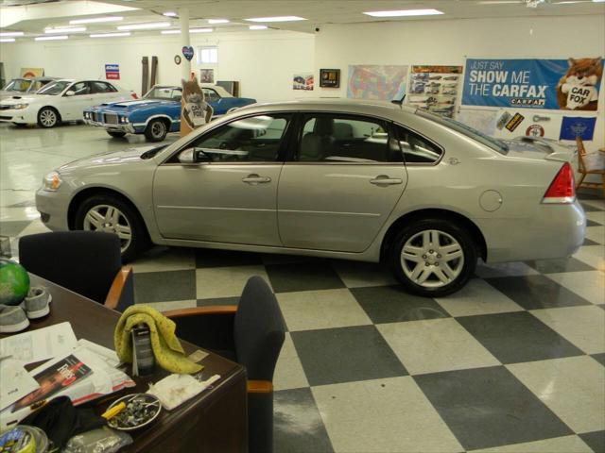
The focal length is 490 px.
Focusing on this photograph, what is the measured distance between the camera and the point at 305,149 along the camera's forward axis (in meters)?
3.62

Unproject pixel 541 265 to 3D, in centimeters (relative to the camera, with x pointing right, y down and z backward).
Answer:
(207, 34, -428)

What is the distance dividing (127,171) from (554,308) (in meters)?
3.35

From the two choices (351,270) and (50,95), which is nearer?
(351,270)

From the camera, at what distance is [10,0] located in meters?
10.8

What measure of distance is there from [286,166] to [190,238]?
1.00m

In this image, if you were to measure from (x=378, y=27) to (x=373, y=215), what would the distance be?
258 inches

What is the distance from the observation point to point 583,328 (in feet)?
10.6

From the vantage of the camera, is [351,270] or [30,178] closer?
[351,270]

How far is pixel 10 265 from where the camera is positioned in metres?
1.75

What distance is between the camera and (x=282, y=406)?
2.43m

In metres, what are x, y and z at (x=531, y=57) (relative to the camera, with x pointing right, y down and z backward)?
(3.56, -2.64, -7.67)

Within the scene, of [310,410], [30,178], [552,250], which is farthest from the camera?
[30,178]

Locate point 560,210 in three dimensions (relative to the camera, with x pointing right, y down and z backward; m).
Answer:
(1.71, -0.10, -3.27)

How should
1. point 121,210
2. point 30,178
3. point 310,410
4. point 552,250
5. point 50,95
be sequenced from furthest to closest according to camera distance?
point 50,95, point 30,178, point 121,210, point 552,250, point 310,410

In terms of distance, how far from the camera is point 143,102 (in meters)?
11.0

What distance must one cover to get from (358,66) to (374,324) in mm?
7057

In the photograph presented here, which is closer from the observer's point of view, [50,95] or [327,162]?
[327,162]

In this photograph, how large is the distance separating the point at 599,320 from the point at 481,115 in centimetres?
554

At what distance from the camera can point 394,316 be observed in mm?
3344

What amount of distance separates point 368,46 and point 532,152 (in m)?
6.23

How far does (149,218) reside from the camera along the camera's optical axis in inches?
154

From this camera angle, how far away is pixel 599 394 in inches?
101
